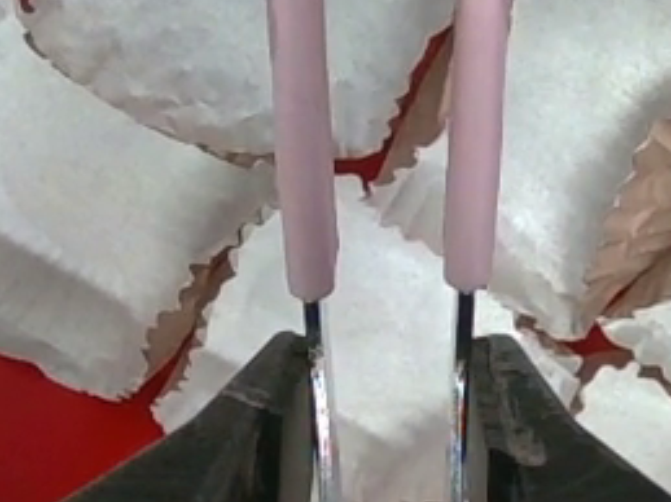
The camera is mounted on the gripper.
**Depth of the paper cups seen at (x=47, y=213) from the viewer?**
About 0.243 meters

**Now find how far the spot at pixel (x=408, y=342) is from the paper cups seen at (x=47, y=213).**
About 0.081 meters

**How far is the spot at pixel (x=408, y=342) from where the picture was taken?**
About 0.241 meters

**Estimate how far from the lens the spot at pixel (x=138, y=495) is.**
About 0.091 meters

